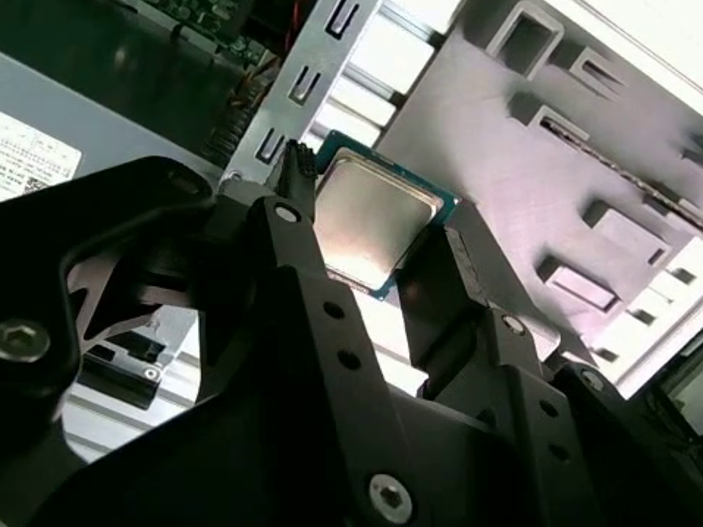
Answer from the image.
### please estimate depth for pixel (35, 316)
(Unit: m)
Somewhere near 0.070 meters.

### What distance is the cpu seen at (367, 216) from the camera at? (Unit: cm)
About 14.7 centimeters.

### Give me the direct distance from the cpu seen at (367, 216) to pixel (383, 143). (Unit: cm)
My estimate is 21.8 centimeters.

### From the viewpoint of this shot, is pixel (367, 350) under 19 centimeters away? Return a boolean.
true

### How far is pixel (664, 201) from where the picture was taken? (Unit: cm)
It's roughly 36.6 centimeters from the lens.

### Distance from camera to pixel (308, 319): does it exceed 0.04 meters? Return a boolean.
true

